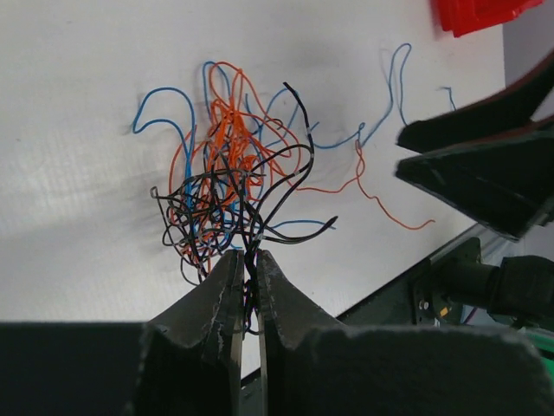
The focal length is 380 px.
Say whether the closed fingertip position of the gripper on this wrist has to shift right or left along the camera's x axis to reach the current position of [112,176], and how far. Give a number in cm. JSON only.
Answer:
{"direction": "left", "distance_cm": 10.7}

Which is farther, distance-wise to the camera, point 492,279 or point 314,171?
point 492,279

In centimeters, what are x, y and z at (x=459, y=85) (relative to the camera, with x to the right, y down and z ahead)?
(26.5, -17.8, 55.8)

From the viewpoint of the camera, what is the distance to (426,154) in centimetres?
24.0

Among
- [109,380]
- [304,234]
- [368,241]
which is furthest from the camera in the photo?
[368,241]

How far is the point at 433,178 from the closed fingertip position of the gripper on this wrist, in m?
0.147

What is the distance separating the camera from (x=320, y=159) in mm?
389

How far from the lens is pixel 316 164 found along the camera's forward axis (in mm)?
386

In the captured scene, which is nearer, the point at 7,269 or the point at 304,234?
the point at 7,269

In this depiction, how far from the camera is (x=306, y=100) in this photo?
1.223ft

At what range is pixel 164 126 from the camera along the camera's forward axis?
0.928 feet

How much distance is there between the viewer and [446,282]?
1.808 ft

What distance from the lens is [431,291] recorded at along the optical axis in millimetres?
534

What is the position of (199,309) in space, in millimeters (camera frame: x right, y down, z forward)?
(-18, 23, 83)

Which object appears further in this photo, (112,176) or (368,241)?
(368,241)

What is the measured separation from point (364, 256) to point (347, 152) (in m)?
0.124

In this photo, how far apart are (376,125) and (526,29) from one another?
0.432 meters

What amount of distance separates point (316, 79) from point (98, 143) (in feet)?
0.732

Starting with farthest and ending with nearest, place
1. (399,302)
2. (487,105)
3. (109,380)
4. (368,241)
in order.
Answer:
1. (399,302)
2. (368,241)
3. (487,105)
4. (109,380)

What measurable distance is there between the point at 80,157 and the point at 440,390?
0.877 feet

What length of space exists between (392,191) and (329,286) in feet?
0.491

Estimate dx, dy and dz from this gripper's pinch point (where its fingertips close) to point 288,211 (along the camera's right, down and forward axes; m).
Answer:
(0.021, -0.018, 0.217)

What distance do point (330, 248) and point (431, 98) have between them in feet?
0.868

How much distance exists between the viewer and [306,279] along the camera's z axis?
386mm

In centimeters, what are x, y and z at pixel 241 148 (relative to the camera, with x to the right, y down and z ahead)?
(-3.1, -5.1, 32.5)

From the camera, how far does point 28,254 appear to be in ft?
0.755

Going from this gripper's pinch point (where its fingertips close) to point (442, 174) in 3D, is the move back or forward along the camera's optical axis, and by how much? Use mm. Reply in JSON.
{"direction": "forward", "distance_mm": 88}
